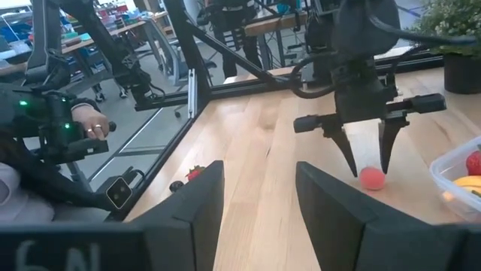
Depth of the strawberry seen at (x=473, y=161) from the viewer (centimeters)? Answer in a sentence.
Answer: The strawberry seen at (x=473, y=161) sits 28 cm from the camera.
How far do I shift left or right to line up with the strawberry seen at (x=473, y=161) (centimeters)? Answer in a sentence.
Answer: Lining my fingers up with the strawberry seen at (x=473, y=161) takes a sideways move of 27 cm to the right.
